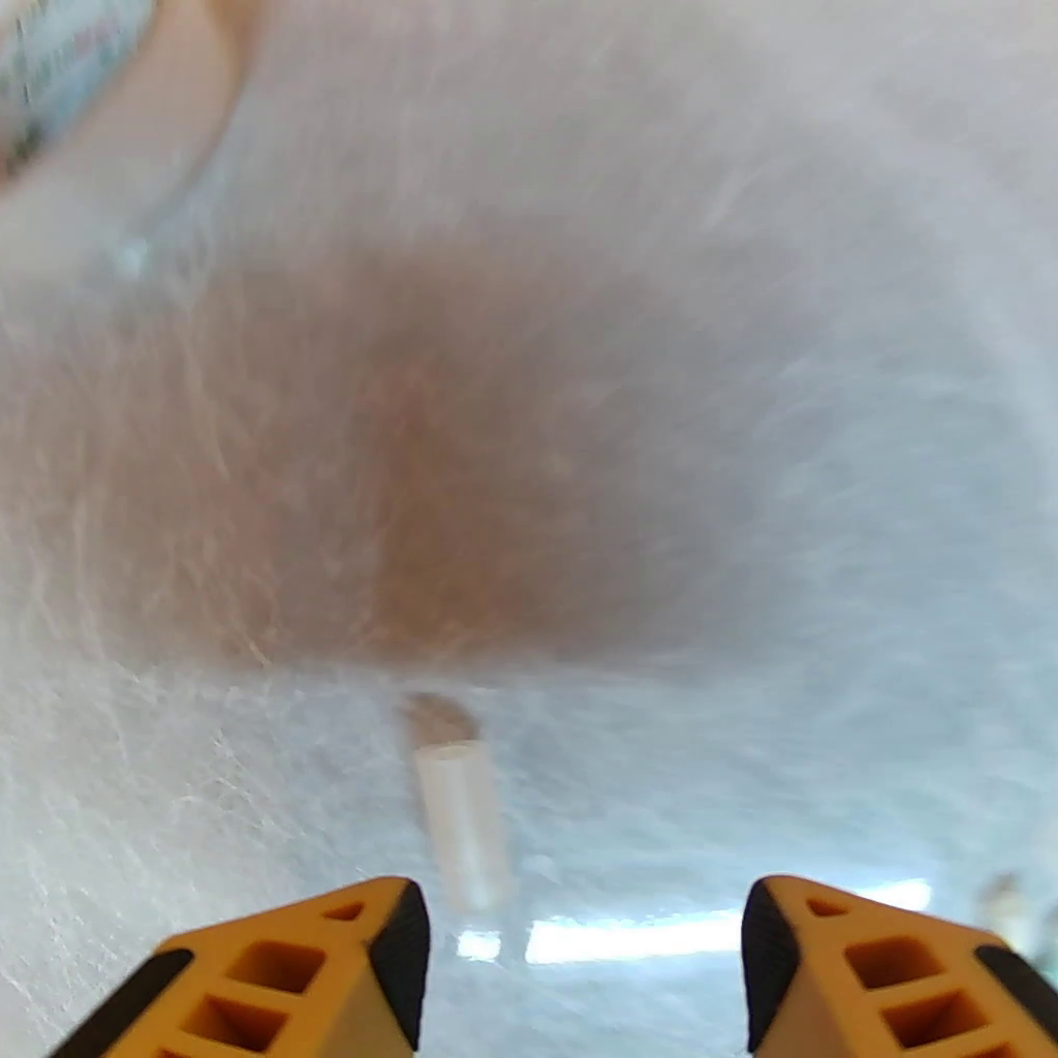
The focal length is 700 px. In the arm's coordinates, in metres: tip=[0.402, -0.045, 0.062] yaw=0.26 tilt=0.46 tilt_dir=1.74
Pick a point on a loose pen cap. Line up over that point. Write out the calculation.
Loose pen cap: pixel (463, 827)
Going straight down, the gripper lands at: (521, 765)
Offset right in the image ≈ -0.013 m
Offset up in the image ≈ -0.014 m
Image right, in the arm's axes = (cos(yaw), sin(yaw)) = (cos(0.26), sin(0.26)) = (0.966, 0.257)
Image up, in the arm's axes = (-sin(yaw), cos(yaw)) = (-0.257, 0.966)
Move = offset right * image right + offset up * image up = -0.013 * (0.966, 0.257) + (-0.014) * (-0.257, 0.966) = (-0.009, -0.017) m
New position = tip + move = (0.402, -0.045) + (-0.009, -0.017) = (0.393, -0.062) m
Distance to move = sqrt((-0.009)^2 + (-0.017)^2) = 0.019 m
Lined up before moving (within 0.02 m)? 0.019 < 0.02, so yes
